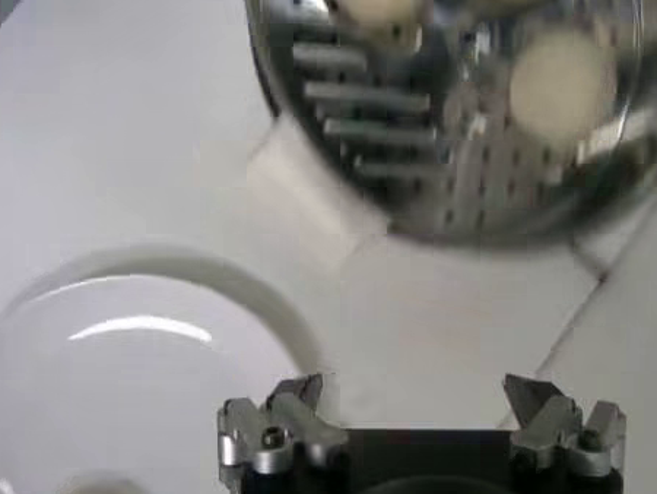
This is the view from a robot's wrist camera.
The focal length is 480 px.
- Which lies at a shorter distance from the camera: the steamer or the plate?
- the steamer
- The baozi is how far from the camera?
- 313 mm
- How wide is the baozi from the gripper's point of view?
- 72 mm
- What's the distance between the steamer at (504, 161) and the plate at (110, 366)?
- 389 mm
